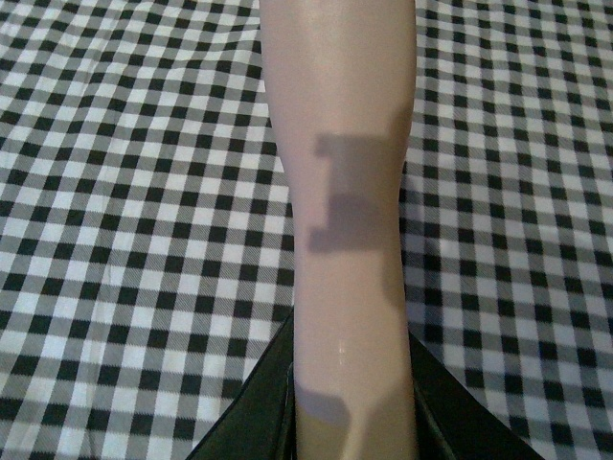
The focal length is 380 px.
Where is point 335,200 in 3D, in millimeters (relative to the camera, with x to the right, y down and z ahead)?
(6, -7, 78)

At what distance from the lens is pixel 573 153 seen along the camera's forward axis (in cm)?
25.1

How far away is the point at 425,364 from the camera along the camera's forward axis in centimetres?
7.7

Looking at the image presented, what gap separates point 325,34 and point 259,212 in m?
0.14

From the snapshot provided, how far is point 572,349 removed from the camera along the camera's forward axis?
20.3 centimetres

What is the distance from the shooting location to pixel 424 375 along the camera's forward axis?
0.07 m

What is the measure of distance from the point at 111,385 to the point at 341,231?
16.8 cm

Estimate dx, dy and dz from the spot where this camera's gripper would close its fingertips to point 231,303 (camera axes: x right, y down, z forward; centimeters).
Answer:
(-4.8, 1.4, 10.3)

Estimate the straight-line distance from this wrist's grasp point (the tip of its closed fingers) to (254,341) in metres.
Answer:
0.11

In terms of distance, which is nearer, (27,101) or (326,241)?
(326,241)

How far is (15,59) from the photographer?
0.26m

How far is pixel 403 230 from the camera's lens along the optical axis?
0.736ft

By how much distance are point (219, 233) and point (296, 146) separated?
0.14 m

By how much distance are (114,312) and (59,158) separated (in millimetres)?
105

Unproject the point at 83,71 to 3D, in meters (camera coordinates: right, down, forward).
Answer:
(-0.151, -0.111, 0.256)

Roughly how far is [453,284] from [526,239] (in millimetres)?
56

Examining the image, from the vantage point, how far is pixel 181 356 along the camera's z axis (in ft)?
0.63

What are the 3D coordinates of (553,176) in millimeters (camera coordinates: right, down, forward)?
(159, -37, 244)

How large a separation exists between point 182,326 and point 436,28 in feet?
0.91

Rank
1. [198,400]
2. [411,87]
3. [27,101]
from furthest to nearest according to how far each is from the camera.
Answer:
1. [27,101]
2. [198,400]
3. [411,87]

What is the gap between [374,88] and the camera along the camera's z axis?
0.08 meters

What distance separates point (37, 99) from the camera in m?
0.24

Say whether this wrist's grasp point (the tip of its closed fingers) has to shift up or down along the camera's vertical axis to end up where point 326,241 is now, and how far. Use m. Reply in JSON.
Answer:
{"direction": "up", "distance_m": 0.021}

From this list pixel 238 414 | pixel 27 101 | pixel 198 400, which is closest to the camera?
pixel 238 414

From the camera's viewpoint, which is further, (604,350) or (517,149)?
(517,149)

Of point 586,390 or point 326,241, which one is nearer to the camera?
point 326,241

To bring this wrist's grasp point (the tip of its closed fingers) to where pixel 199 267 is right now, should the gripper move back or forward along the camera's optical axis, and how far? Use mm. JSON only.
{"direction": "forward", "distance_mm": 109}
